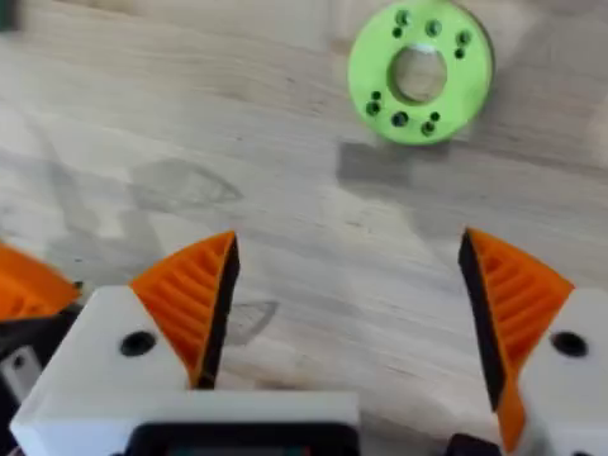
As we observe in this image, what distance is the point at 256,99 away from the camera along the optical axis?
0.350 metres

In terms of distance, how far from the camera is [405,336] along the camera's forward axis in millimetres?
379

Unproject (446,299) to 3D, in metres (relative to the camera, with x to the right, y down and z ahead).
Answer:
(0.111, 0.056, 0.355)

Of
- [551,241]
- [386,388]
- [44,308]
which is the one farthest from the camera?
[386,388]

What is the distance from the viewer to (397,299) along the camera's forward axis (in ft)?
1.213

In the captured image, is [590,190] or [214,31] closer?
[590,190]

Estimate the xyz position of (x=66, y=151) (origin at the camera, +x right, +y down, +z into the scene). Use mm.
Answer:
(-210, -68, 430)

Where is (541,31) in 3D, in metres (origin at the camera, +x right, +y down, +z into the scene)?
(0.144, -0.120, 0.270)

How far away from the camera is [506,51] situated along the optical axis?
0.280 meters

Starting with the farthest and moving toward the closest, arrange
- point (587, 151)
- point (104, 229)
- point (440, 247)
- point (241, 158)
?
point (104, 229) → point (241, 158) → point (440, 247) → point (587, 151)

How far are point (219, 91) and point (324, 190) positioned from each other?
110mm

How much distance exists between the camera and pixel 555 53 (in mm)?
271

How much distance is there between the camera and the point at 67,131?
1.381 ft

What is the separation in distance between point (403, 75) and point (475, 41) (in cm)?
5.4

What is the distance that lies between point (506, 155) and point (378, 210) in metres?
0.099

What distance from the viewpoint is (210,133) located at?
1.226 ft

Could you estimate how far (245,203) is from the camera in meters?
0.385

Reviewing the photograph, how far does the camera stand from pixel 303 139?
0.348m

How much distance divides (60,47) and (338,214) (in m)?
0.267

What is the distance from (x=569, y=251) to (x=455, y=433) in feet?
0.639

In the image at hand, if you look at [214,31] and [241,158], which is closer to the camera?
[214,31]

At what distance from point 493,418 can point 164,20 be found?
16.26 inches

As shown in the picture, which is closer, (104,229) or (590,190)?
(590,190)
